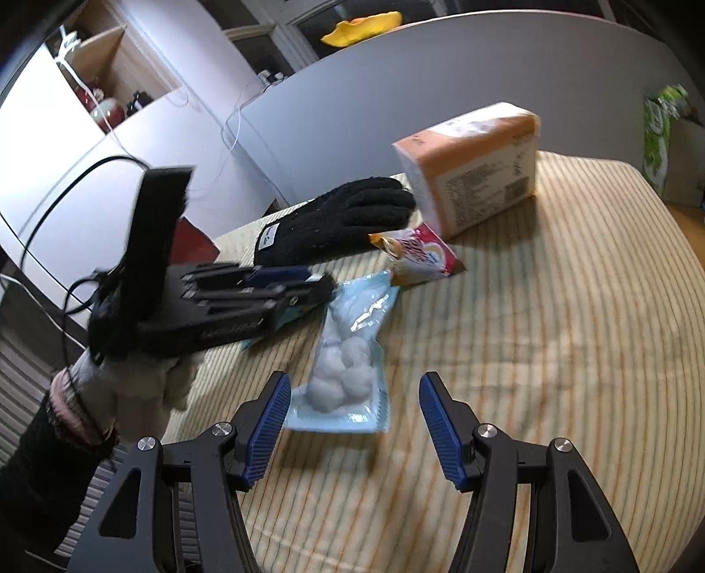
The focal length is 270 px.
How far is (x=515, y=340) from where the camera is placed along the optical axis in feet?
0.450

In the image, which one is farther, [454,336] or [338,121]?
[338,121]

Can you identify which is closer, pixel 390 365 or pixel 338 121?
pixel 390 365

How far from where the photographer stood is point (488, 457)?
0.203 feet

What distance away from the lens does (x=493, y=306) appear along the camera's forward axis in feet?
0.512

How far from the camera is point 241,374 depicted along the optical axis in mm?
231

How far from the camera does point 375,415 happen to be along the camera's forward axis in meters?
0.136

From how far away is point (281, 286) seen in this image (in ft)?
0.572

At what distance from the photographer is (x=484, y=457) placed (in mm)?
65

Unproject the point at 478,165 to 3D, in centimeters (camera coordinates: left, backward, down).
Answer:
(-8.3, -15.1, -9.3)

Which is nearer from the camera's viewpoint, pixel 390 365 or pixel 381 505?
pixel 381 505

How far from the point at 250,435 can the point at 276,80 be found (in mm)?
1109

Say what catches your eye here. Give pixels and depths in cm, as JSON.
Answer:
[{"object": "striped tablecloth", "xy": [551, 309], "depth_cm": 13.4}, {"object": "orange tissue pack", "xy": [476, 168], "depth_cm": 15.2}, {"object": "red sachet", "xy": [423, 258], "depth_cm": 18.8}, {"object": "cotton-ball bag", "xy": [348, 362], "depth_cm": 16.1}]

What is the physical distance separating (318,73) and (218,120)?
13.57 inches

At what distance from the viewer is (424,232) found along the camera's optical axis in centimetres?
20.1

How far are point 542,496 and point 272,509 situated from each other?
165mm

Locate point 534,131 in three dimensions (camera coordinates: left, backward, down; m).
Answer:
(-0.128, -0.131, -0.123)

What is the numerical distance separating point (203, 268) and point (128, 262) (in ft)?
0.280
